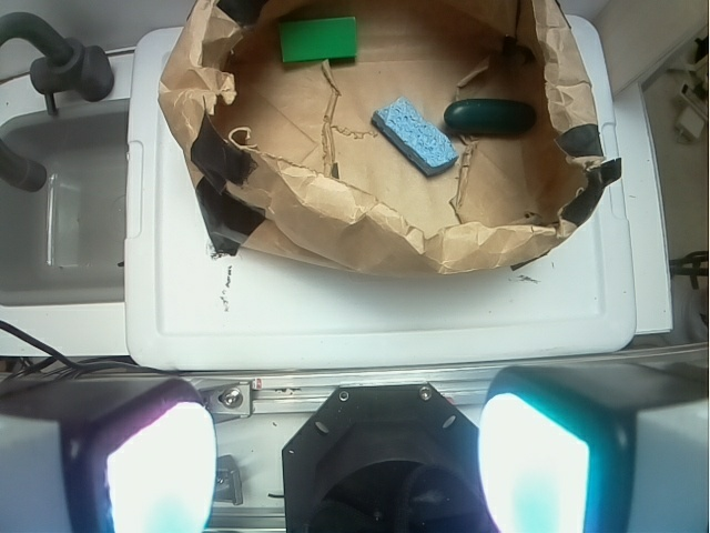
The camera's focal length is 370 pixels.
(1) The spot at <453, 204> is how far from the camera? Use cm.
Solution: 29.9 centimeters.
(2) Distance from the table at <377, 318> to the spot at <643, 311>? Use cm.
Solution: 23.1 centimeters.
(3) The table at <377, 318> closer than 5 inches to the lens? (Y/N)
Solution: N.
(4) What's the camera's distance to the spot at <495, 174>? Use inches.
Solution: 11.8 inches.
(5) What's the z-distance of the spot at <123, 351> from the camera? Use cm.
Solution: 30.9 centimeters.
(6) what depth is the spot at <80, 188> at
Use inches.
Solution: 12.7 inches.
